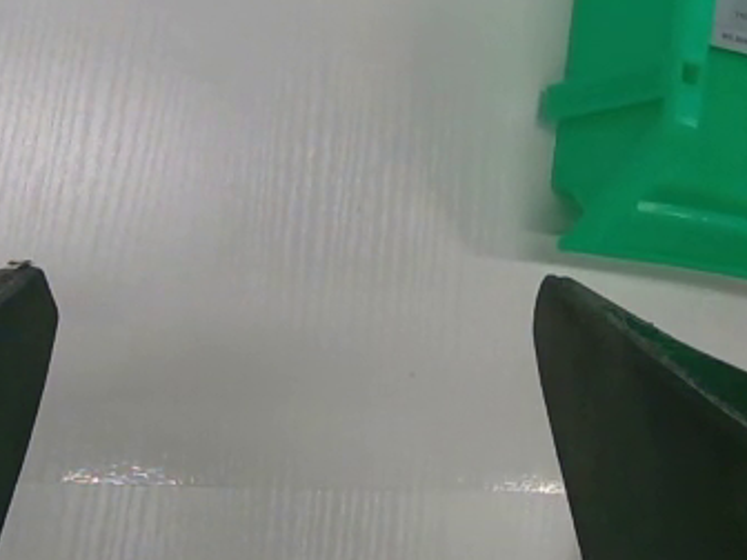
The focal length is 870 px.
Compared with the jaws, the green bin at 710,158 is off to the right.
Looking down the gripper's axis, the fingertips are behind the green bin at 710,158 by 154 mm.
